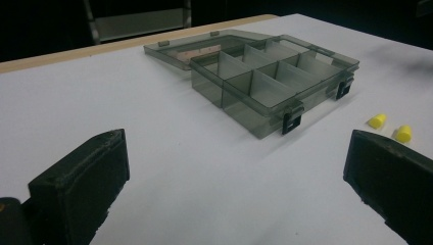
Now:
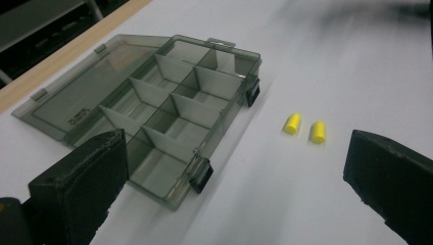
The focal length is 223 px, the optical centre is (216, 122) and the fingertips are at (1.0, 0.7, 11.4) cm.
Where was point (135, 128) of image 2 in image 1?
[247, 69]
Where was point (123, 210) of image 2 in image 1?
[213, 125]
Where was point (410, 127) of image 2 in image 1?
out of view
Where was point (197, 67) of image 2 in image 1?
[302, 54]
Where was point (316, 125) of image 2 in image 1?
[402, 127]
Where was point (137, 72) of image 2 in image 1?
[250, 44]
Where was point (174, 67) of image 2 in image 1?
[280, 50]
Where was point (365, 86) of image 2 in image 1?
out of view
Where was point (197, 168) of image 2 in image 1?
[294, 108]
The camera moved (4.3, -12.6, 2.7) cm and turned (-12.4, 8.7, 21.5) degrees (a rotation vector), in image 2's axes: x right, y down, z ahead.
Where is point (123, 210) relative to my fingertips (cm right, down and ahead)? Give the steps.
In image 1: (213, 125)
Lens distortion: small
Without the rotation = (213, 125) rotated by (12.4, -8.7, -21.5) degrees = (171, 84)
Parallax in y = 84 - 210 = -126 px
Pixels from centre = 84 - 122 = -38 px
Depth = (focal length · move down - pixels from centre · move ahead) / parallax = (223 · (-12.6) - (-38) · 2.7) / (-126) = (-2809.8 - (-102.6)) / (-126) = -2707.2 / (-126) = 21.5 cm
Right of the camera ≈ -9.1 cm
Down from the camera ≈ 8.6 cm
From the fingertips = (right, down, depth) - fingertips = (-9.1, 8.6, 21.5) - (1.0, 0.7, 11.4) = (-10.1, 7.9, 10.1) cm
Is that point where the fingertips would close? no
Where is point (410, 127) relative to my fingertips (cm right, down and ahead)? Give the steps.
In image 1: out of view, so can't triangulate
Depth ≈ 23.9 cm
Right of the camera ≈ 21.0 cm
Down from the camera ≈ 0.5 cm
From the fingertips = (right, down, depth) - fingertips = (21.0, 0.5, 23.9) - (1.0, 0.7, 11.4) = (20.0, -0.2, 12.5) cm
Is that point where the fingertips would close? no
